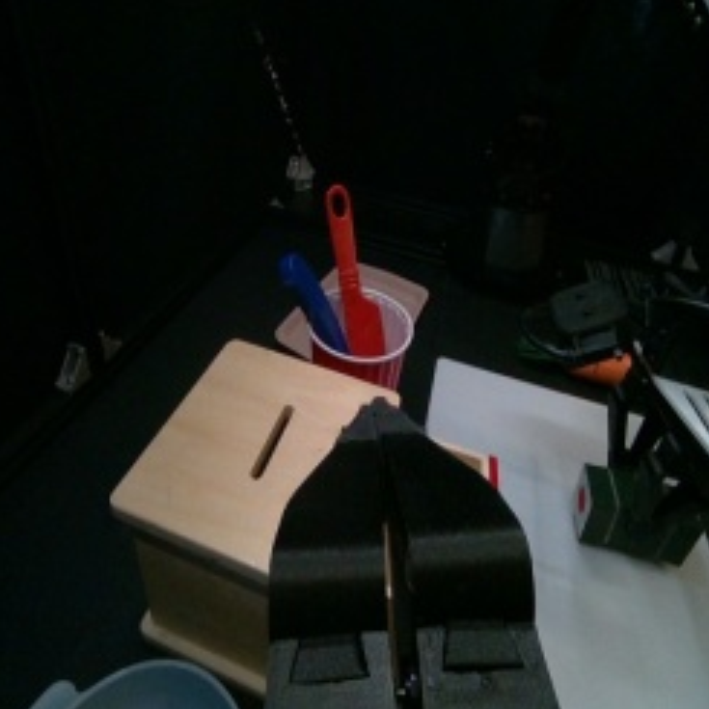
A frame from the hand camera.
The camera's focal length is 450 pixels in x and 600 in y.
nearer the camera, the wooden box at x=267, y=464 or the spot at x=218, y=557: The spot at x=218, y=557.
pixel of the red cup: x=371, y=371
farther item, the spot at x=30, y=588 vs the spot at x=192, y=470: The spot at x=30, y=588.
